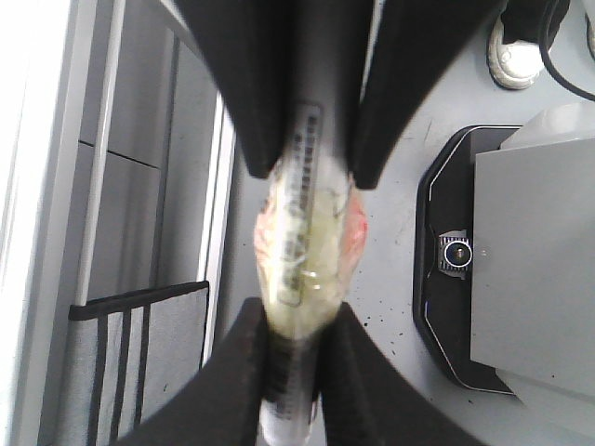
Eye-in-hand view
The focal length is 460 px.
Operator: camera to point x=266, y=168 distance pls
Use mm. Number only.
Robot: 88
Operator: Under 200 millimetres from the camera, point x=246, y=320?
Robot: yes
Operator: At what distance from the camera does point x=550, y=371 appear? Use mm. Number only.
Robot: 587
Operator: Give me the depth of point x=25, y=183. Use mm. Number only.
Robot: 267
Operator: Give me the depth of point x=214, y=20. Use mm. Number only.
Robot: 63
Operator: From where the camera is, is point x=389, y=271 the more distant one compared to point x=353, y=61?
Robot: yes
